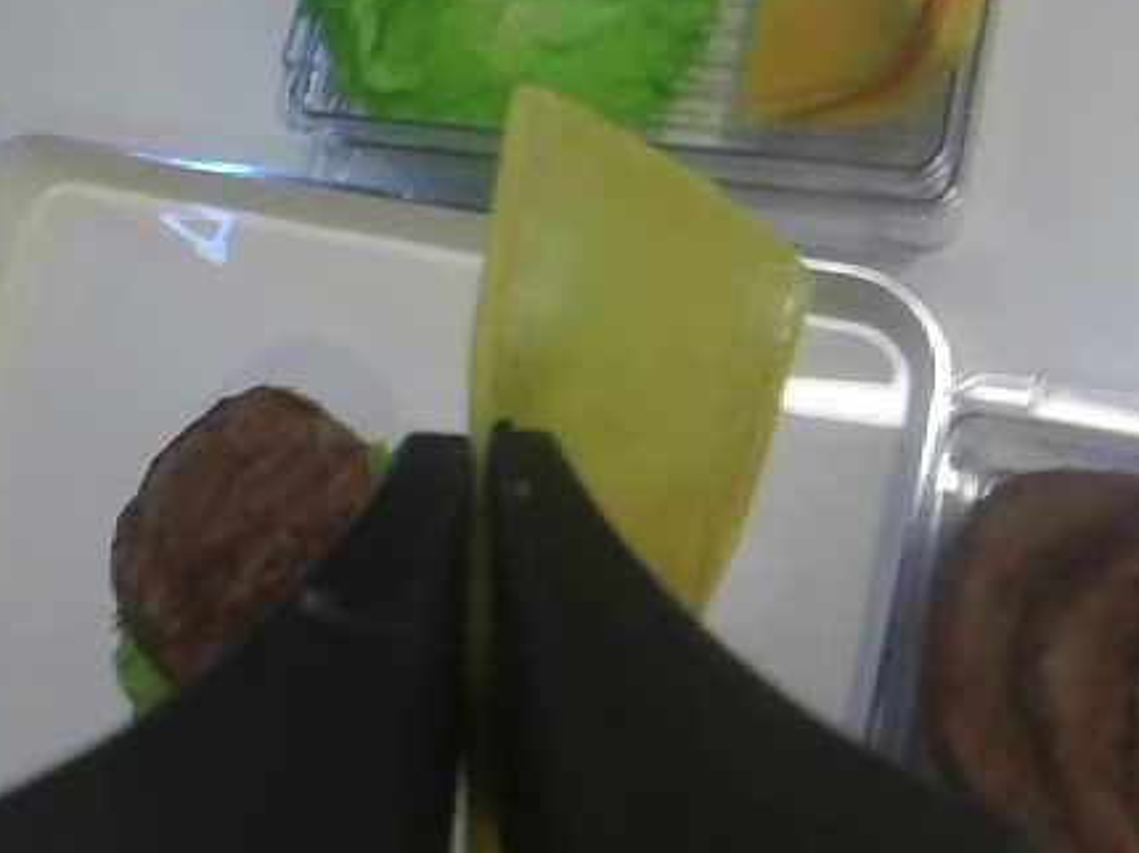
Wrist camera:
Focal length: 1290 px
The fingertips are 10.1 inches off the table.
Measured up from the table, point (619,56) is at 1.2 inches.
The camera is 14.5 inches above the table.
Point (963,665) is 2.2 inches above the table.
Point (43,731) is 0.0 inches above the table.
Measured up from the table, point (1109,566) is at 2.2 inches.
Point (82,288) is 0.0 inches above the table.
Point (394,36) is 2.4 inches above the table.
